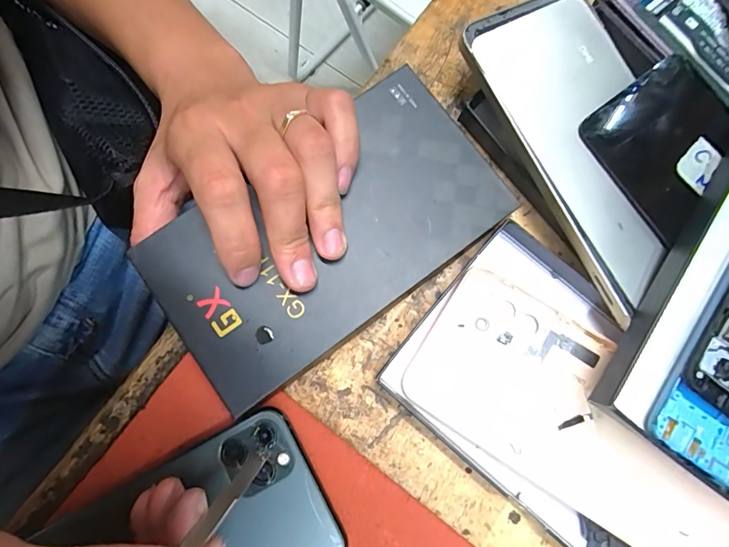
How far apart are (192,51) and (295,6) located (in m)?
0.538

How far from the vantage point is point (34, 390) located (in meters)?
0.356

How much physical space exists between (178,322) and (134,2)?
0.656 ft

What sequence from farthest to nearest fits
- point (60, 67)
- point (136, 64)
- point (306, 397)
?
point (60, 67)
point (136, 64)
point (306, 397)

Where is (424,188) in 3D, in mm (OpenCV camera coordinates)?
(29, -41, 206)

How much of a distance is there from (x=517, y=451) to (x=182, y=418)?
15.7 centimetres

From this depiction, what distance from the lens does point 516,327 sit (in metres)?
0.208

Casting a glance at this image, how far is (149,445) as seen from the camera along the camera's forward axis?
0.197 m

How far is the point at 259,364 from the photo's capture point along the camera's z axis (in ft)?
0.622

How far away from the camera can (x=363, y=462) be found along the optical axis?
0.658 ft

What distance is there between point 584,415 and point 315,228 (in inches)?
6.02

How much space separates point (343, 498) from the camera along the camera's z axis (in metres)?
0.195

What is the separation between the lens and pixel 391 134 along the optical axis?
211 mm

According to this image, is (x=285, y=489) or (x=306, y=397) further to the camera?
(x=306, y=397)

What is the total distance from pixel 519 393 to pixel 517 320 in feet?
0.113

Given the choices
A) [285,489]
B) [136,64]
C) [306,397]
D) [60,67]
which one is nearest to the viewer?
[285,489]

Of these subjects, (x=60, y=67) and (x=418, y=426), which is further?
(x=60, y=67)

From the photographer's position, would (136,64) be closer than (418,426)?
No

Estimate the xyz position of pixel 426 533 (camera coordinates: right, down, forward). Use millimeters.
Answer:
(29, 120, 195)

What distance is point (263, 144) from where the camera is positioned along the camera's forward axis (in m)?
0.176

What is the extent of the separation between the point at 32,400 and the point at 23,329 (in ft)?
0.269

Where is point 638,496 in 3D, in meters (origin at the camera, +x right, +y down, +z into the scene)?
(0.125, 0.102, 0.193)

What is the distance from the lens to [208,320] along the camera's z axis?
0.193m
